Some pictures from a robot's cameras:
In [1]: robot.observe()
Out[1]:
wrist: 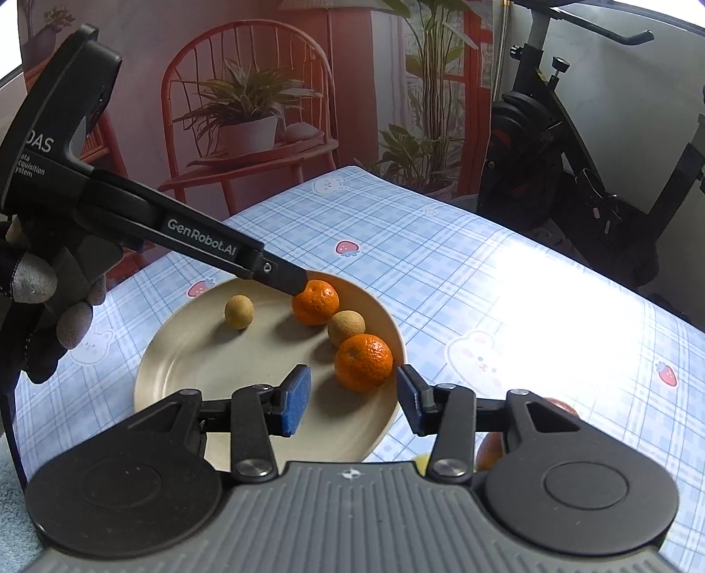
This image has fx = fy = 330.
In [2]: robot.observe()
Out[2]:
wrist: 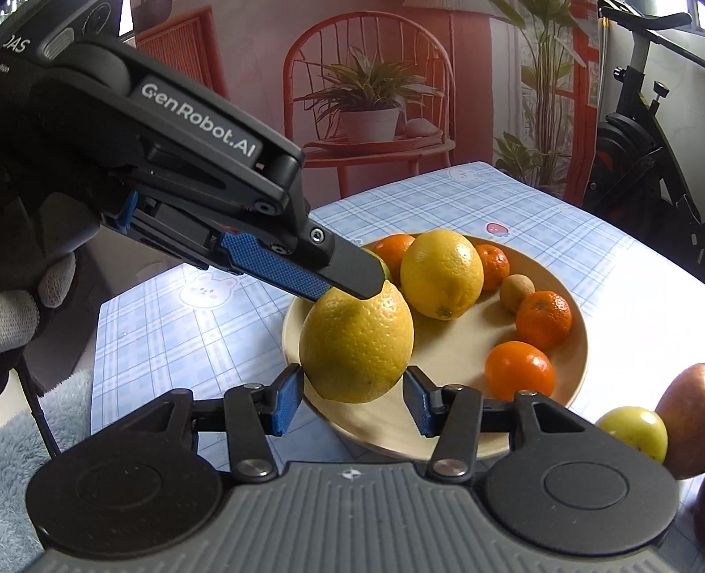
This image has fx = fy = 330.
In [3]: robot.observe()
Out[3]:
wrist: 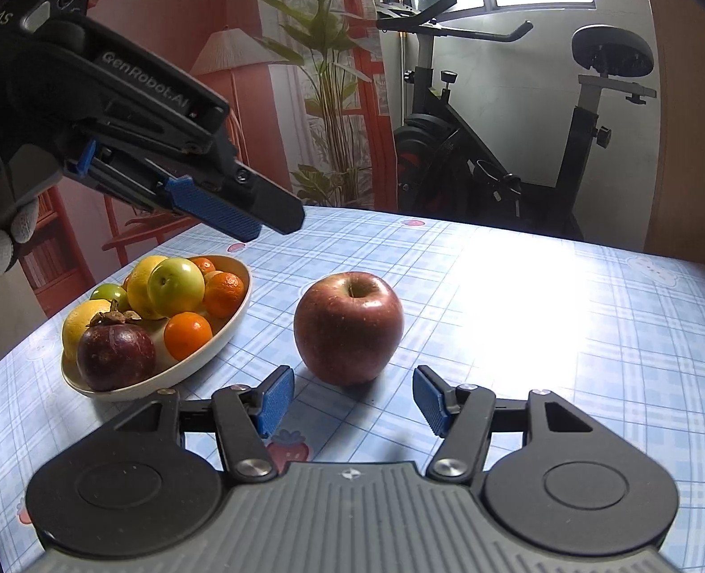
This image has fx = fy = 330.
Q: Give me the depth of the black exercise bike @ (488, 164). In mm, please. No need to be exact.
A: 752 millimetres.
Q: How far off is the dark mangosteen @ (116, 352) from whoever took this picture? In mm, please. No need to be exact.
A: 169 millimetres.
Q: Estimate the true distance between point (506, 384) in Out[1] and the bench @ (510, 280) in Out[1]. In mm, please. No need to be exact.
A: 121 millimetres.
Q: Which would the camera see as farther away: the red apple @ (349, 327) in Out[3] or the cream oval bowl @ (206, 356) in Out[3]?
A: The cream oval bowl.
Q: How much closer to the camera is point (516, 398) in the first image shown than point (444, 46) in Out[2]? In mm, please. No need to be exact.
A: 535 millimetres.
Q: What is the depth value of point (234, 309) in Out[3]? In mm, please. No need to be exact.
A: 251 millimetres.
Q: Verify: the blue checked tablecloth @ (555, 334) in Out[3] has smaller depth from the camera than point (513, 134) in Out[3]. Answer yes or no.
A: Yes.
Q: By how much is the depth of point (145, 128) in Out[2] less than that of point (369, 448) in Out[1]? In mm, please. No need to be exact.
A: 102 millimetres.
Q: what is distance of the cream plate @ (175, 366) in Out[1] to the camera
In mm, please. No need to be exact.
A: 230 millimetres.
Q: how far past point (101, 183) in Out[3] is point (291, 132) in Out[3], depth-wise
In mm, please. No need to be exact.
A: 743 millimetres.
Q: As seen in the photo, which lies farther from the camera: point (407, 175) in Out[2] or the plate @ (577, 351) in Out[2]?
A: Point (407, 175) in Out[2].
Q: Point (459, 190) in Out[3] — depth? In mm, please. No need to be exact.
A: 1020 millimetres.
